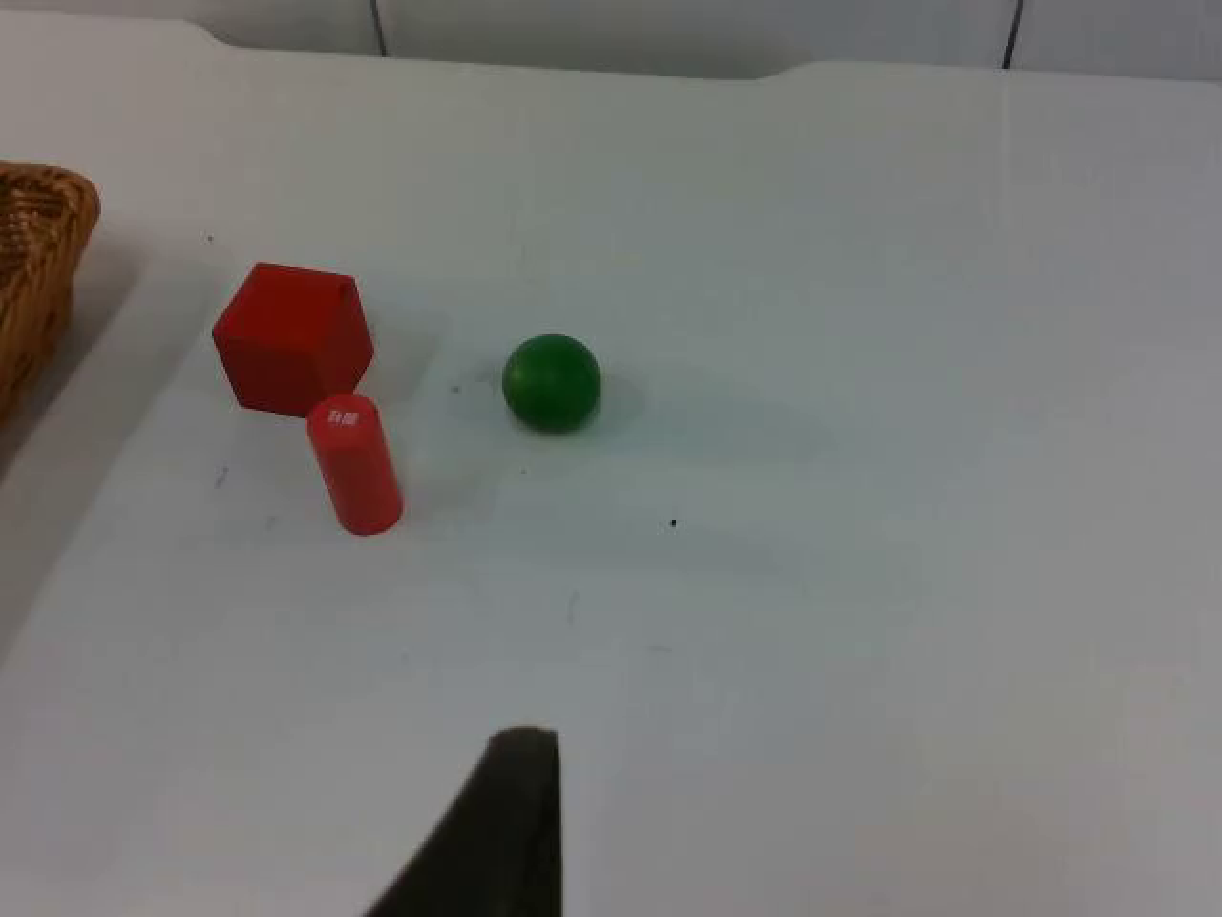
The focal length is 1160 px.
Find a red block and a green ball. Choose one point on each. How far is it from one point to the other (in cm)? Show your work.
Red block: at (294, 344), depth ~ 50.6 cm
Green ball: at (548, 381), depth ~ 50.8 cm
Gap across the image ~ 11.1 cm
Depth gap = 50.8 - 50.6 = 0.2 cm
Distance = sqrt(gap across the image**2 + depth gap**2) = sqrt(11.1**2 + 0.2**2) = 11.1 cm
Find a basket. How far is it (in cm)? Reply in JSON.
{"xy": [48, 205], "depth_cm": 56.1}
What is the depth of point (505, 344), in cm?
57.2
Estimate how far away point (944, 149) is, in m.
0.673
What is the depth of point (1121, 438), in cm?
52.1
